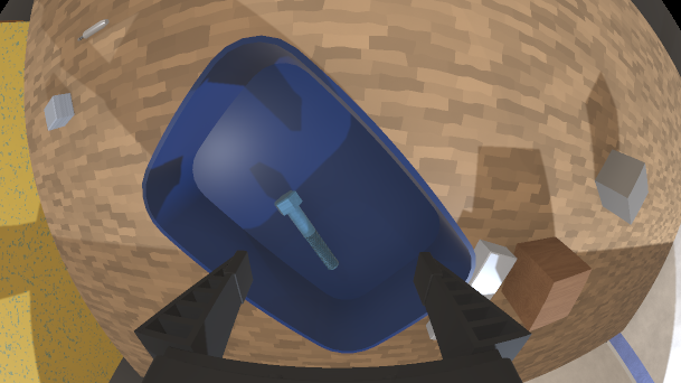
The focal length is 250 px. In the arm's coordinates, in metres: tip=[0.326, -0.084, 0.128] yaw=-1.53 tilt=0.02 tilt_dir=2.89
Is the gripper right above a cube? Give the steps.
Cube: at (545, 281)
Where the gripper would land: (333, 222)
Gap right in the image ≈ 0.175 m
Gap up in the image ≈ -0.028 m
Image right, in the arm's axes = (cos(yaw), sin(yaw)) = (cos(-1.53), sin(-1.53)) = (0.041, -0.999)
Image up, in the arm's axes = (-sin(yaw), cos(yaw)) = (0.999, 0.041)
Move = gap right × image right + gap up × image up = 0.175 × (0.041, -0.999) + (-0.028) × (0.999, 0.041) = (-0.021, -0.176) m
Target = tip + move = (0.326, -0.084) + (-0.021, -0.176) = (0.305, -0.260) m
Distance to move = √((-0.021)² + (-0.176)²) = 0.177 m
Lined up (within 0.02 m)? 0.177 ≥ 0.02, so no
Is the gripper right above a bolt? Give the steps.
Bolt: at (305, 227)
Where the gripper would land: (333, 222)
Gap right in the image ≈ -0.019 m
Gap up in the image ≈ 0.002 m
Image right, in the arm's axes = (cos(yaw), sin(yaw)) = (cos(-1.53), sin(-1.53)) = (0.041, -0.999)
Image up, in the arm's axes = (-sin(yaw), cos(yaw)) = (0.999, 0.041)
Move = gap right × image right + gap up × image up = -0.019 × (0.041, -0.999) + 0.002 × (0.999, 0.041) = (0.001, 0.019) m
Target = tip + move = (0.326, -0.084) + (0.001, 0.019) = (0.327, -0.065) m
Distance to move = √(0.001² + 0.019²) = 0.019 m
Lined up (within 0.02 m)? 0.019 < 0.02, so yes
